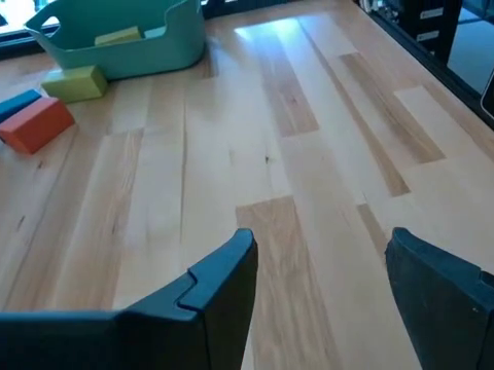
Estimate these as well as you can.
- Can you confirm whether the gripper is to the right of the light green block seen at [73, 85]? Answer in JSON.
- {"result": true}
- To keep away from the orange block seen at [41, 121], should the gripper head left or head right? Answer in JSON.
- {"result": "right"}
- Should the gripper move down or up in the image if it needs to close in on the light green block seen at [73, 85]? Answer in JSON.
- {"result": "up"}
